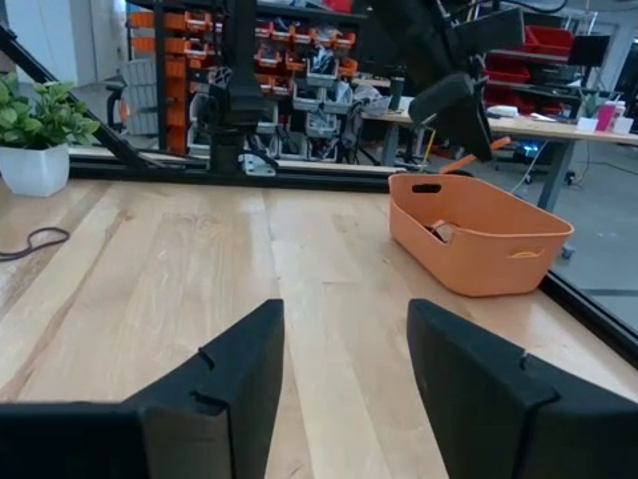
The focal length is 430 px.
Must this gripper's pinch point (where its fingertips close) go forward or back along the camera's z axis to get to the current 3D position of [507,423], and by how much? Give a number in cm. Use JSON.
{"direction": "back", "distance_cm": 4.5}

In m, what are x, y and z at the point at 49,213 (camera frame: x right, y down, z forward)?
(-0.337, -0.032, 0.525)

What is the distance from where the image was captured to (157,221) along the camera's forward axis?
1.781ft

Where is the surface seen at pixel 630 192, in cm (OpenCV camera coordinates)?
(310.2, -46.9, 439.8)

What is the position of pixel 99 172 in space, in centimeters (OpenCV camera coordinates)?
(-34.1, -10.4, 65.4)

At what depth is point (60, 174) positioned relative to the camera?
0.584m

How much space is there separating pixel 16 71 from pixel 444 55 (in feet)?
1.800

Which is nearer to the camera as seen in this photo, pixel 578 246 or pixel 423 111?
pixel 423 111

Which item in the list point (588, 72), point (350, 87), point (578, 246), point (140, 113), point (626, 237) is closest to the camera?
point (350, 87)

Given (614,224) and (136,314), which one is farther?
(614,224)

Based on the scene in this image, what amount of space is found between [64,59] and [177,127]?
3136mm

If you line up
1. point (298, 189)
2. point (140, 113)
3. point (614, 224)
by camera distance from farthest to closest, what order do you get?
point (614, 224), point (140, 113), point (298, 189)

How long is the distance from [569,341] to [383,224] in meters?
0.283

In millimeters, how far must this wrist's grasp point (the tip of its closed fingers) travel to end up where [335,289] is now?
335

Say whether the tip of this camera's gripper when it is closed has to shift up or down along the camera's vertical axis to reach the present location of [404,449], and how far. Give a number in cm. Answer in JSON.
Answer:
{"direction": "down", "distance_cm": 11.3}

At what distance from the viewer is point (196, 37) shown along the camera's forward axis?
2.104m

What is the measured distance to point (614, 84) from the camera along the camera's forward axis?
4257 millimetres

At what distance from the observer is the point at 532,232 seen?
51.2 cm

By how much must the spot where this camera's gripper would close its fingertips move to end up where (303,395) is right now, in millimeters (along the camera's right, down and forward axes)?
(-17, 91, 195)

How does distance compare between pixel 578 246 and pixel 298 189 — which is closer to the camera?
pixel 298 189

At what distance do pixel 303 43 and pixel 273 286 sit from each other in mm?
1960

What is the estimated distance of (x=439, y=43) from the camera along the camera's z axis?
1.387ft

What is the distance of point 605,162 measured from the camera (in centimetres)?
559.1

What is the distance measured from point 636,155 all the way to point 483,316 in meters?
6.577

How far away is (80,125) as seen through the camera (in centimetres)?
55.6

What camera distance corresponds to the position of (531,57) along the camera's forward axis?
14.466ft

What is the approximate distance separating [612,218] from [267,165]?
380.6 centimetres
